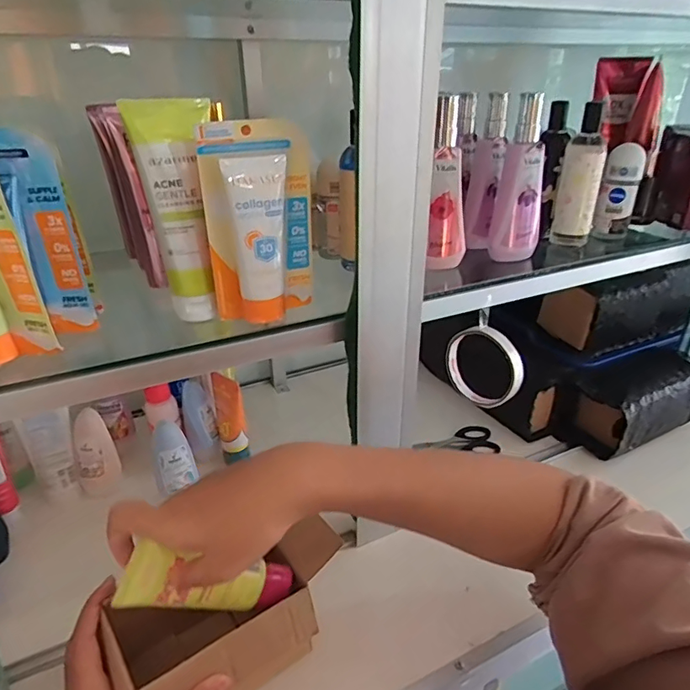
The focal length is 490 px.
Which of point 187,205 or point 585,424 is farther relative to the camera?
point 585,424

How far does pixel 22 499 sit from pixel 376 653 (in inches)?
16.56

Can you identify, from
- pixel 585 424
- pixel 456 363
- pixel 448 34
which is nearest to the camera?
pixel 456 363

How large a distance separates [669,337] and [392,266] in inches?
21.83

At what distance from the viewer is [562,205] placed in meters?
0.55

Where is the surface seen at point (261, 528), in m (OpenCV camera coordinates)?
(-0.052, 0.113, 0.305)

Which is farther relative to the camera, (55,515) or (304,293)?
(55,515)

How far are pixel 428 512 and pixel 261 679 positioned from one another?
0.584 feet

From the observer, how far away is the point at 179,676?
1.105 ft

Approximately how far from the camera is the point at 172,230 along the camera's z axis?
0.37 m

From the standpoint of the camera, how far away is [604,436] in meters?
0.62

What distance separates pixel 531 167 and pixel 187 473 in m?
0.47

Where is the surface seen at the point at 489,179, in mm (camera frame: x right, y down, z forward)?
(152, -174, 522)

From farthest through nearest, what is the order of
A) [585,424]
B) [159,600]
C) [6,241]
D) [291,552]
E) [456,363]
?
1. [585,424]
2. [456,363]
3. [291,552]
4. [159,600]
5. [6,241]

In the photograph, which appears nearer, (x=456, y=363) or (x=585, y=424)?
(x=456, y=363)

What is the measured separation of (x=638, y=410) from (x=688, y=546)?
1.012 ft

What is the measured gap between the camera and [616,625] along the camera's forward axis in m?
0.28

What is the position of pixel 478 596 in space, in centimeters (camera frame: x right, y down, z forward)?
(12.6, 23.8, 46.8)

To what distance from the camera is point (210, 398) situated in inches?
23.12

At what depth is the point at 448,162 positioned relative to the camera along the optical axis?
452 millimetres

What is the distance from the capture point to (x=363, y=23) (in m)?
0.29

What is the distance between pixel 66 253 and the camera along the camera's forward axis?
0.36m

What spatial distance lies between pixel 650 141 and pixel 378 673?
27.16 inches
